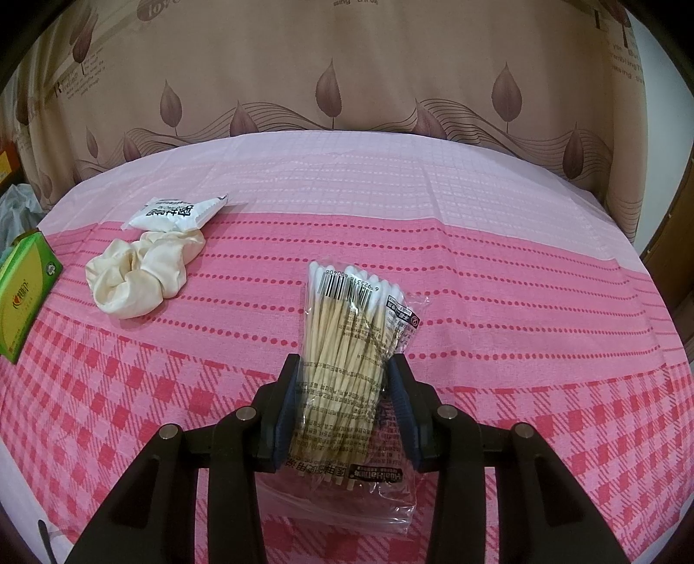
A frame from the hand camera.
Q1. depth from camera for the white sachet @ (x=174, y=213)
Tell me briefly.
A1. The camera depth at the white sachet @ (x=174, y=213) is 16.8 centimetres.

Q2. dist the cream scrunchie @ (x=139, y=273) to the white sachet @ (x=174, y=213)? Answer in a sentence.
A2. The actual distance between the cream scrunchie @ (x=139, y=273) and the white sachet @ (x=174, y=213) is close to 6.1 centimetres.

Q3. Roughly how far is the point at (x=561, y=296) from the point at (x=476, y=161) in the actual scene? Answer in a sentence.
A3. Between the point at (x=561, y=296) and the point at (x=476, y=161), the distance is 20.9 centimetres.

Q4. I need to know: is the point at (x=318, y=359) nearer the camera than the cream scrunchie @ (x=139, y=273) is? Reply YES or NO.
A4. YES.

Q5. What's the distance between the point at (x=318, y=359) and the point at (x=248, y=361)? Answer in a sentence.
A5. In the real scene, the point at (x=318, y=359) and the point at (x=248, y=361) are separated by 4.1 centimetres, point to point.

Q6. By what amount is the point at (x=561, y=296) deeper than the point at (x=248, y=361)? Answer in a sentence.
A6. Subtracting the depth of the point at (x=248, y=361) from that of the point at (x=561, y=296) gives 2.4 centimetres.

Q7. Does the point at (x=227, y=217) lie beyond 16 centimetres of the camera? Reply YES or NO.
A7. YES.

